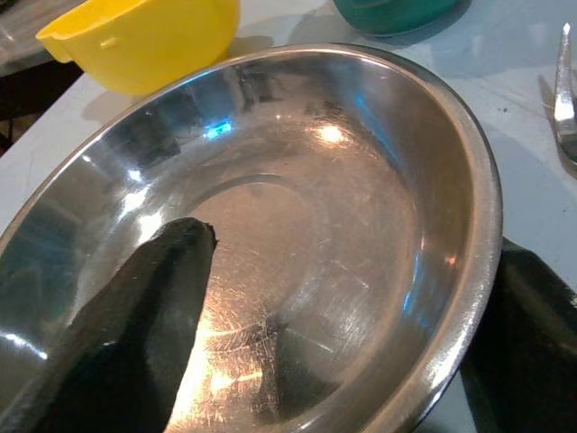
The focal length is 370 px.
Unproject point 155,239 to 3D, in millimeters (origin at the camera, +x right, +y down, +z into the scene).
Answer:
(-31, 6, 84)

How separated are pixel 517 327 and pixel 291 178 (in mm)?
110

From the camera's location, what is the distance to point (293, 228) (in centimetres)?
14.5

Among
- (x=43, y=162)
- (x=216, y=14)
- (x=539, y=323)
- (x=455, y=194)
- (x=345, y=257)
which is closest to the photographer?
(x=539, y=323)

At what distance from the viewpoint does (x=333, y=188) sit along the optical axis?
14.8 cm

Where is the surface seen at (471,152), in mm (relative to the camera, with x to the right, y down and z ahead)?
(45, -15, 91)

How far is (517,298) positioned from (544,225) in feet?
0.20

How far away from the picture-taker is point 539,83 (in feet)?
0.48

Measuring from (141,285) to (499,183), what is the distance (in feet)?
0.26

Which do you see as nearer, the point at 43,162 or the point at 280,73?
the point at 280,73

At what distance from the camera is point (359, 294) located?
0.12m

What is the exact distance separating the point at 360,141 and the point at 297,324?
78mm

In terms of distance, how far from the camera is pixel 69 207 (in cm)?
17.7

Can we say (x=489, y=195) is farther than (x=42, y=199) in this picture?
No

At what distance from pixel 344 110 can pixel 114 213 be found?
12.4 cm

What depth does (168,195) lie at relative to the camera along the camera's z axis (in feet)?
0.61

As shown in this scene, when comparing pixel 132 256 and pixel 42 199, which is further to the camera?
pixel 42 199

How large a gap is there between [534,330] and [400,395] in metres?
0.03

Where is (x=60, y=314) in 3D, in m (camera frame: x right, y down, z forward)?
(-0.100, 0.045, 0.159)

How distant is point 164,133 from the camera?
7.36 inches

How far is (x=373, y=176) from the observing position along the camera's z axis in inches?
5.60

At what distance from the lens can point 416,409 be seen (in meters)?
0.06

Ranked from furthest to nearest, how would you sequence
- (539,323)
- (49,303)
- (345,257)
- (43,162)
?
1. (43,162)
2. (49,303)
3. (345,257)
4. (539,323)
